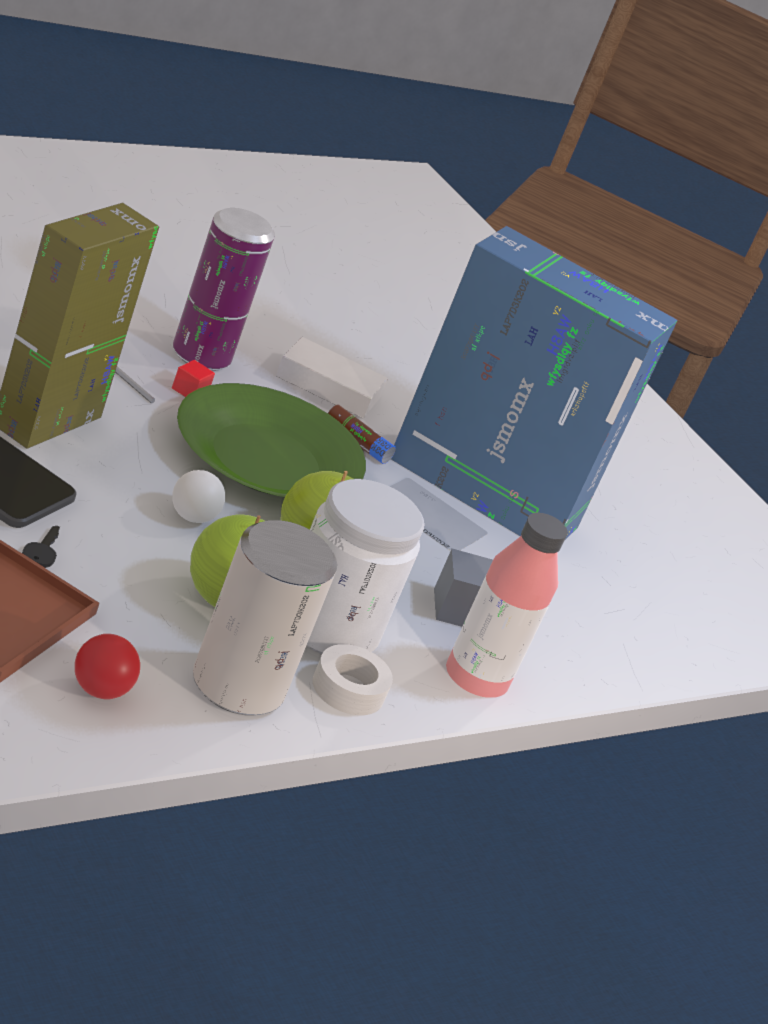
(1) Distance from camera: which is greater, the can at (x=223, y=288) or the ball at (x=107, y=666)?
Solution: The can
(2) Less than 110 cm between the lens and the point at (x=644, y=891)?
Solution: No
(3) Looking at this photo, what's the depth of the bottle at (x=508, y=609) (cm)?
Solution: Around 137 cm
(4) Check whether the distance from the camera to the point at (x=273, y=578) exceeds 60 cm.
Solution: Yes
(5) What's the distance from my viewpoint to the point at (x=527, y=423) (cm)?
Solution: Around 157 cm
